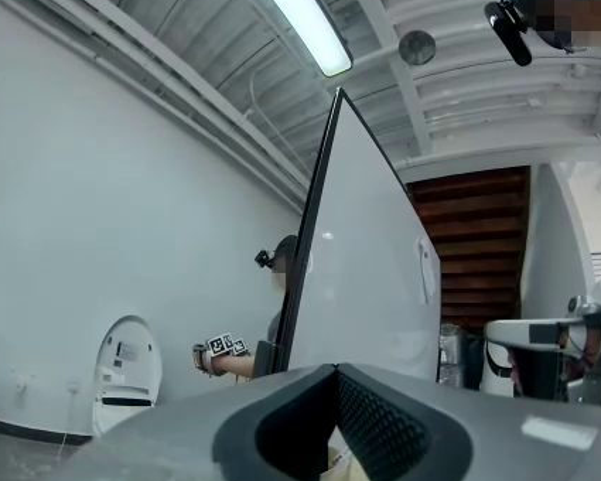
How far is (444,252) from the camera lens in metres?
2.108

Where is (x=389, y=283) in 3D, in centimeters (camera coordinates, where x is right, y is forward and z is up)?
(23.0, 51.6, -11.2)

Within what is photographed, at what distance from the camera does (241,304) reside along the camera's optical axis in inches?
72.79

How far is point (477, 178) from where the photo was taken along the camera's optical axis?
1.587m

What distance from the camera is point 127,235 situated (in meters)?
1.314

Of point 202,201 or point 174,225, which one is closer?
point 174,225

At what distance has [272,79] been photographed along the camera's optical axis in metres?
1.539

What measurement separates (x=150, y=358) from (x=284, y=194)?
6.355 ft

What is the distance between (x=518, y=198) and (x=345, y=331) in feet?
7.804

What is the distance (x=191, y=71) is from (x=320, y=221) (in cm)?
169.0

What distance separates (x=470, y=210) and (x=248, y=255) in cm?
224.0

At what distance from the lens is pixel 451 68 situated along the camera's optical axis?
1037 mm

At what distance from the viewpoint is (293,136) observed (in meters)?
2.015

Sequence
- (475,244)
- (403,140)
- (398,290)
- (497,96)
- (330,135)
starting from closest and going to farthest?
(330,135) → (398,290) → (497,96) → (403,140) → (475,244)

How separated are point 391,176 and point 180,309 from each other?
1.632 m

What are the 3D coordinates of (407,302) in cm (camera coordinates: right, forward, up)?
(34.4, 61.6, -19.8)

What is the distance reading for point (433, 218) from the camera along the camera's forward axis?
6.592 feet

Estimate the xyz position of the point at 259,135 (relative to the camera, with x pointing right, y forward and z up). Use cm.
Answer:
(-35.2, 169.6, 87.8)

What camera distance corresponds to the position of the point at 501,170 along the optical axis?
145.6 centimetres

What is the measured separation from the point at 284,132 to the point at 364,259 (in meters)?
1.940

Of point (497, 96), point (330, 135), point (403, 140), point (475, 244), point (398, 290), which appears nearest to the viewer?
point (330, 135)

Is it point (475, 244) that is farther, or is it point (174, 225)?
point (475, 244)
